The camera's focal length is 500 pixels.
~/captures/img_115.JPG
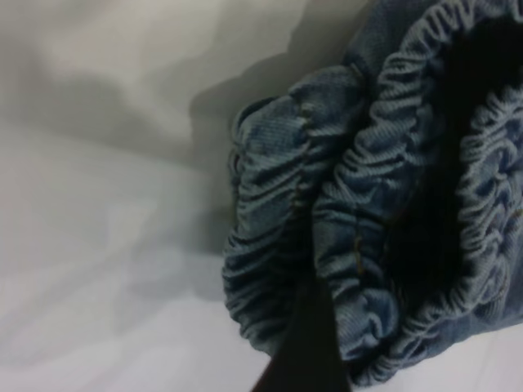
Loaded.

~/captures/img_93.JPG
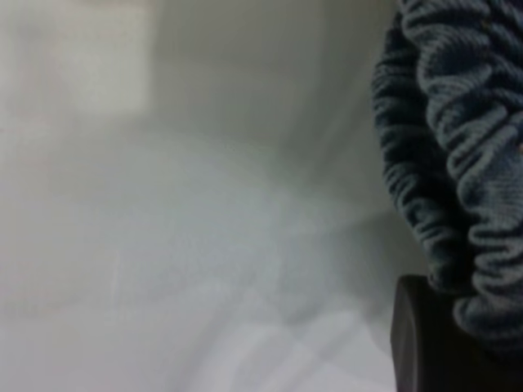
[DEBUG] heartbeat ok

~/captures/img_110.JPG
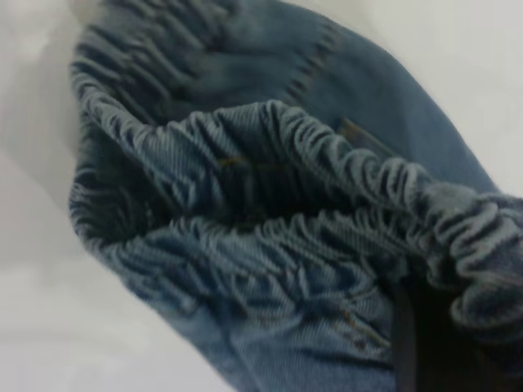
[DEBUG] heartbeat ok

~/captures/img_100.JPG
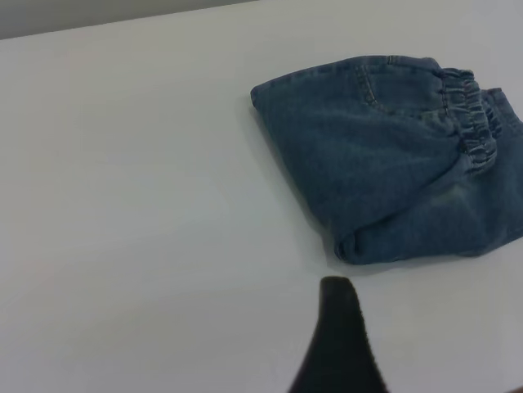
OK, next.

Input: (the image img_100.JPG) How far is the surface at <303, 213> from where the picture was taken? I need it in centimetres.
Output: 51.8
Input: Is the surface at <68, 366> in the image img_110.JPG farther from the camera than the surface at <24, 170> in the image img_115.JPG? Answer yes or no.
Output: yes
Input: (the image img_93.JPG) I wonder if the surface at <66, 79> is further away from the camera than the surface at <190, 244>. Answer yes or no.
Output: no
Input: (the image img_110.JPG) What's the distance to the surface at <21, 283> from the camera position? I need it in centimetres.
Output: 19.9
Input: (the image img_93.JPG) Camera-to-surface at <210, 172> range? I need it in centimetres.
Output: 14.1
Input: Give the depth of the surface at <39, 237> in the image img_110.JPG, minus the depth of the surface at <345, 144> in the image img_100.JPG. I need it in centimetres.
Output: -32.8
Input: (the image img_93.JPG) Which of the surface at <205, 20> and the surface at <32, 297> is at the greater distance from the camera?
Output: surface at <32, 297>
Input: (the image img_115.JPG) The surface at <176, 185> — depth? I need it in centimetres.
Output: 14.4
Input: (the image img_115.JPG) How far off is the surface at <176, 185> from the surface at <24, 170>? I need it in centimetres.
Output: 4.0
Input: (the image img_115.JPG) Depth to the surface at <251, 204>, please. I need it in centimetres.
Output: 13.5
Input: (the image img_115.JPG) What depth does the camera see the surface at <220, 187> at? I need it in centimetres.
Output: 15.4
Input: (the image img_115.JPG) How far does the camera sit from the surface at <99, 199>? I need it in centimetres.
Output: 13.2
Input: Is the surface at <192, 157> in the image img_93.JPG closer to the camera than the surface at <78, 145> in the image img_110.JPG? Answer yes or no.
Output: yes
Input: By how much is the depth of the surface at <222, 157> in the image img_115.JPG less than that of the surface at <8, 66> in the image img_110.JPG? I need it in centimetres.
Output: 2.8
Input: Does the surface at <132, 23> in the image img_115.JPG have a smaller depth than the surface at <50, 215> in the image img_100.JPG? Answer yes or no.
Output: yes
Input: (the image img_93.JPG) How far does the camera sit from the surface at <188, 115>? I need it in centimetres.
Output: 13.3
